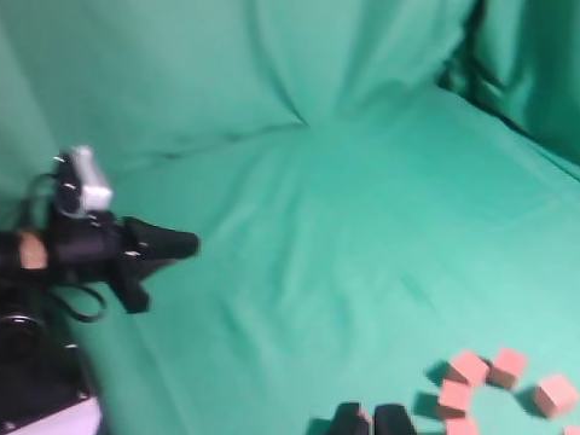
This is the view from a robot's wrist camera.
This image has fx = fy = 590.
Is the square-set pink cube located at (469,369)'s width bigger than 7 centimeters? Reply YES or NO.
NO

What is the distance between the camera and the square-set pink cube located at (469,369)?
~63.0 centimeters

